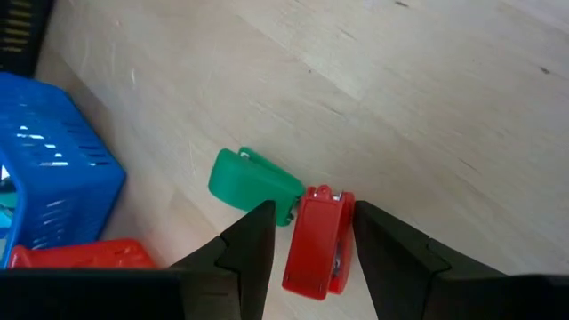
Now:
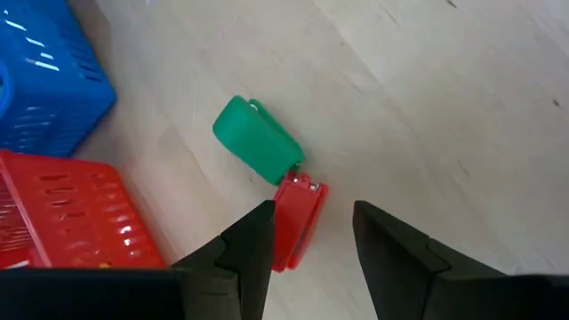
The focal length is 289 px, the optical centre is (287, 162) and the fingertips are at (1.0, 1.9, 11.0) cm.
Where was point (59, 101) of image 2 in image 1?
[72, 192]
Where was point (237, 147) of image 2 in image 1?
[236, 199]
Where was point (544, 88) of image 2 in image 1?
[527, 60]
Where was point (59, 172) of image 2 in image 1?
[86, 256]
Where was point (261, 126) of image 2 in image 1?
[255, 172]
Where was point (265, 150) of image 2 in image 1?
[260, 194]
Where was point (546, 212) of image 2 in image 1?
out of view
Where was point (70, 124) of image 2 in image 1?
[89, 211]
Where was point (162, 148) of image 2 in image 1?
[173, 212]
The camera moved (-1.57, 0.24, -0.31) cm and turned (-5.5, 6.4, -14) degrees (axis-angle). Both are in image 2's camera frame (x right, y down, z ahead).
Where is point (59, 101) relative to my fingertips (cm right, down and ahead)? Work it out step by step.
In image 1: (72, 192)
Lens distortion: small
Without the rotation = (72, 192) rotated by (5.5, -6.4, 14) degrees = (19, 104)
Shift in x = 19 − 59 = -40 px
Pixels from centre = 19 − 287 = -268 px
Depth = (focal length × move right − pixels from centre × move ahead) ÷ shift = (289 × (-1.57) − (-268) × (-0.31)) ÷ (-40) = (-453.73 − 83.08) ÷ (-40) = -536.81 ÷ (-40) = 13.4 cm
Right of the camera = (x − centre x) × depth ÷ focal length = (59 − 287) × 13.4 ÷ 289 = -10.6 cm
Down from the camera = (y − centre y) × depth ÷ focal length = (101 − 162) × 13.4 ÷ 289 = -2.8 cm
From the fingertips = (right, down, depth) − fingertips = (-10.6, -2.8, 13.4) − (1.0, 1.9, 11.0) = (-11.6, -4.7, 2.4) cm
Between the fingers? no
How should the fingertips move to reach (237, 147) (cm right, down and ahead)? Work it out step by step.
In image 1: (236, 199)
Lens distortion: small
Without the rotation = (236, 199) rotated by (5.5, -6.4, 14) degrees = (198, 154)
Shift in x = 198 − 237 = -39 px
Pixels from centre = 198 − 287 = -89 px
Depth = (focal length × move right − pixels from centre × move ahead) ÷ shift = (289 × (-1.57) − (-89) × (-0.31)) ÷ (-39) = (-453.73 − 27.59) ÷ (-39) = -481.32 ÷ (-39) = 12.3 cm
Right of the camera = (x − centre x) × depth ÷ focal length = (237 − 287) × 12.3 ÷ 289 = -2.1 cm
Down from the camera = (y − centre y) × depth ÷ focal length = (147 − 162) × 12.3 ÷ 289 = -0.6 cm
From the fingertips = (right, down, depth) − fingertips = (-2.1, -0.6, 12.3) − (1.0, 1.9, 11.0) = (-3.1, -2.5, 1.3) cm
Between the fingers? no
